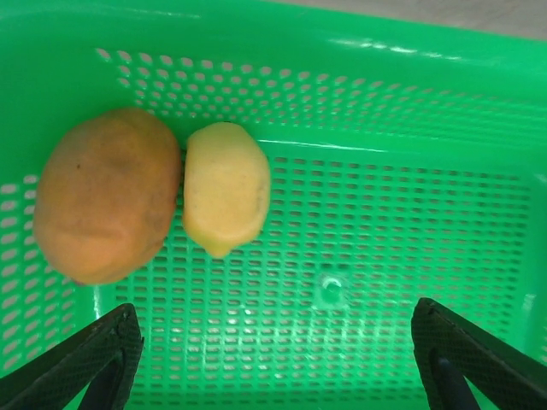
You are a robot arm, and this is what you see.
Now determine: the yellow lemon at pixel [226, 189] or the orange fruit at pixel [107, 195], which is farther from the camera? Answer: The yellow lemon.
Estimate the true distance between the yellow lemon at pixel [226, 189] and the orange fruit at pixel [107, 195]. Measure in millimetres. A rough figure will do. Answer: 52 mm.
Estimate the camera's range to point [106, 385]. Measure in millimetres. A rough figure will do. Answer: 82 mm.
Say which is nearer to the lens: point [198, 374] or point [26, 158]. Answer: Point [26, 158].
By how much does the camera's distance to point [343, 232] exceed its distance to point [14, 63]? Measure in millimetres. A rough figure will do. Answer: 110 mm.
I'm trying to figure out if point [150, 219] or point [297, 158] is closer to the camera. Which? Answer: Point [150, 219].
